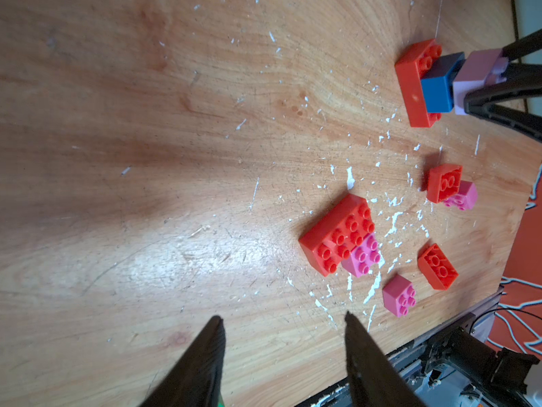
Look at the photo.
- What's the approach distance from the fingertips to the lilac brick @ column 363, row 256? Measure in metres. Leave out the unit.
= 0.095
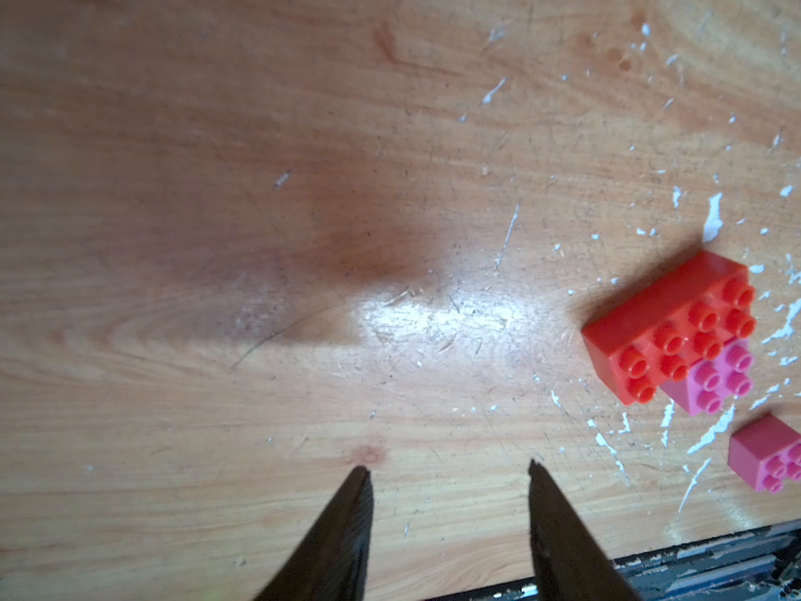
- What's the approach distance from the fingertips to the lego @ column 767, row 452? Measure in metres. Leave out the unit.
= 0.076
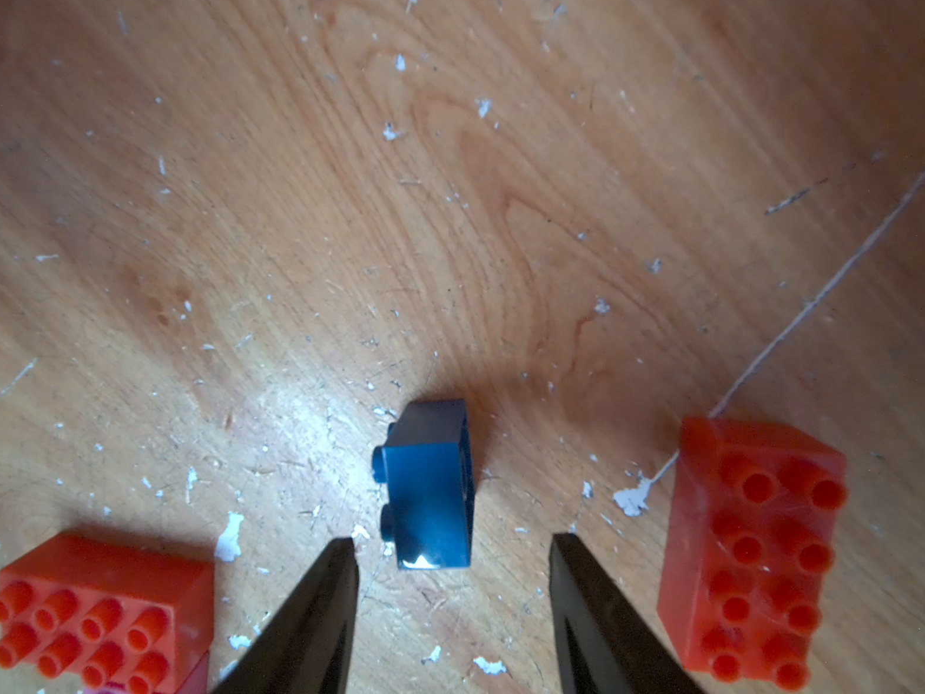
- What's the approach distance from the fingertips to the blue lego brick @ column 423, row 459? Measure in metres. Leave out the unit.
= 0.011
